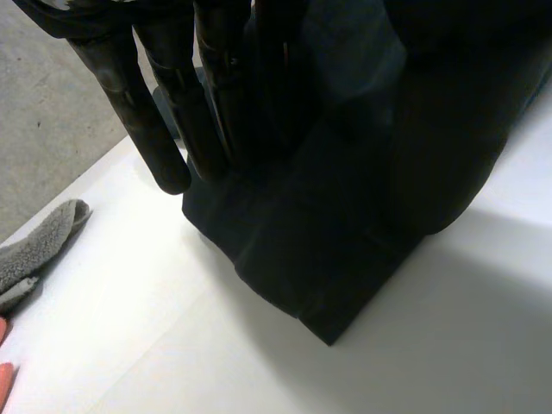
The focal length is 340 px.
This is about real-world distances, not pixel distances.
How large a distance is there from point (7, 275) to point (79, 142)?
1.251 feet

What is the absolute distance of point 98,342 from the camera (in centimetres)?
18.0

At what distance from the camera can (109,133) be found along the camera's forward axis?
1.978 feet

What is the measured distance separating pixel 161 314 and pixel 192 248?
0.137ft

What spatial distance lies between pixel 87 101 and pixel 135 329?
0.533 m

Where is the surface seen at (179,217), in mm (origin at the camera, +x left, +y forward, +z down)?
(67, 234, 5)

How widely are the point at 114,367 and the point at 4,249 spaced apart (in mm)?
203

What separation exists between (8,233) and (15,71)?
0.861 feet

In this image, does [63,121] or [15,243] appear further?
[63,121]

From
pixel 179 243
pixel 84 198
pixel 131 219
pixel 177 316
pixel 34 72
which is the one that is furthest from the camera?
pixel 34 72

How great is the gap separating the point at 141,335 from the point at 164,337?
0.054 feet

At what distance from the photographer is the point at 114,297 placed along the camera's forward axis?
0.671 ft

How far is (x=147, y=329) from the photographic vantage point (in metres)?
0.169

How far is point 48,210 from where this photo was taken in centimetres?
53.4

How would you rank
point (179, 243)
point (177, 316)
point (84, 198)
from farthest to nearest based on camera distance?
point (84, 198), point (179, 243), point (177, 316)

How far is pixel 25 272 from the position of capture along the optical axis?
0.274 meters

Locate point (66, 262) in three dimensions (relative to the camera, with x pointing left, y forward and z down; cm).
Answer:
(18.1, 29.0, 4.6)

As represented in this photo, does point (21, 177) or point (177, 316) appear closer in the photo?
point (177, 316)

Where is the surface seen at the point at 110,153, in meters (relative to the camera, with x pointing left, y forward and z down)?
(0.284, 0.577, -0.096)

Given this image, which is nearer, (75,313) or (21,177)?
(75,313)

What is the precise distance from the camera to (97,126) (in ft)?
1.938

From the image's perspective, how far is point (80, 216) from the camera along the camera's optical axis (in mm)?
342

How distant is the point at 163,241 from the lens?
0.726ft
